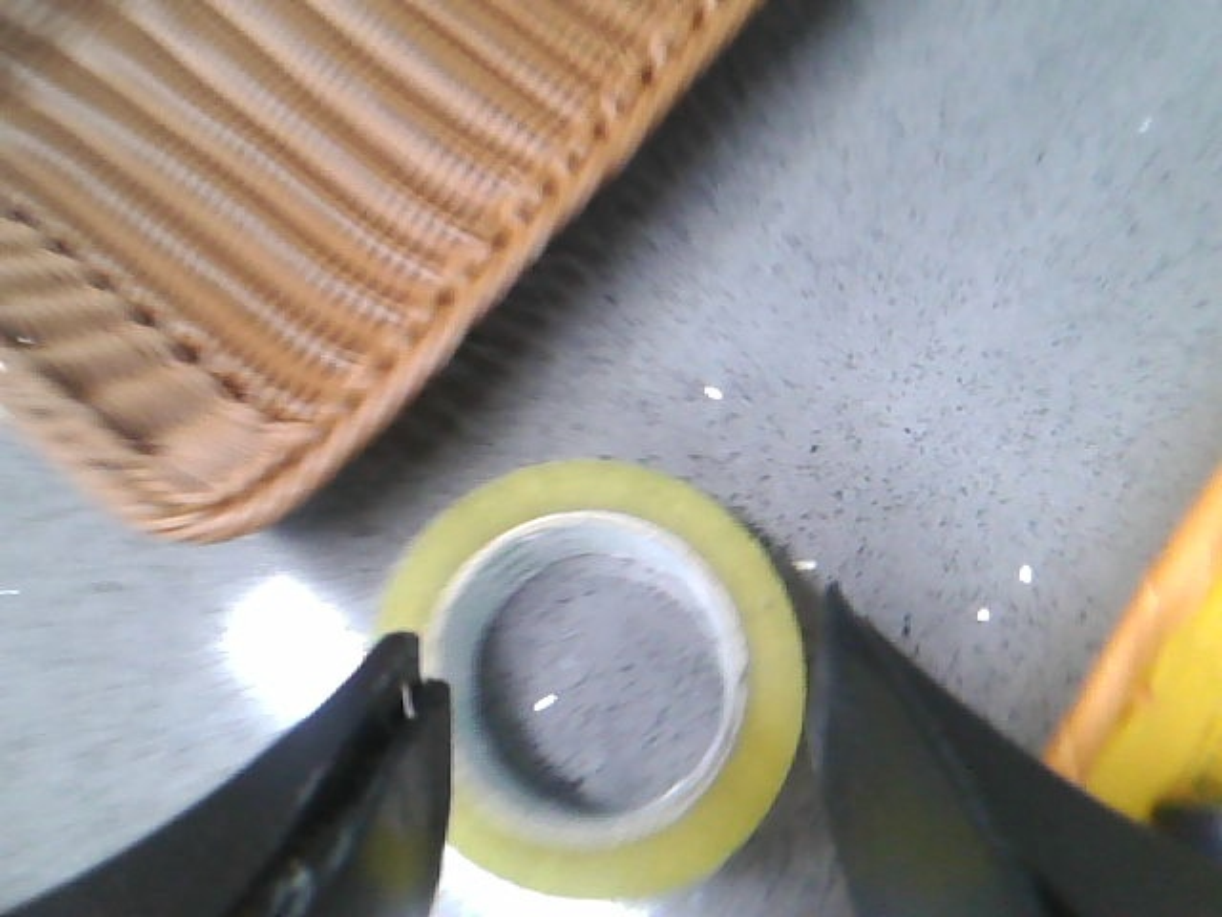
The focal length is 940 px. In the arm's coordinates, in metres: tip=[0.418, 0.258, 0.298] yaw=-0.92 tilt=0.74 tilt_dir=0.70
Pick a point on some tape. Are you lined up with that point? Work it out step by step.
Tape: pixel (646, 854)
Going straight down, the gripper lands at: (657, 762)
Gap right in the image ≈ -0.003 m
Gap up in the image ≈ -0.022 m
Image right, in the arm's axes = (cos(yaw), sin(yaw)) = (cos(-0.92), sin(-0.92)) = (0.606, -0.796)
Image up, in the arm's axes = (-sin(yaw), cos(yaw)) = (0.796, 0.606)
Move = gap right × image right + gap up × image up = -0.003 × (0.606, -0.796) + (-0.022) × (0.796, 0.606) = (-0.019, -0.011) m
New position = tip + move = (0.418, 0.258) + (-0.019, -0.011) = (0.399, 0.247) m
Length of the move = √((-0.019)² + (-0.011)²) = 0.022 m
Lined up (within 0.02 m)? 0.022 ≥ 0.02, so no
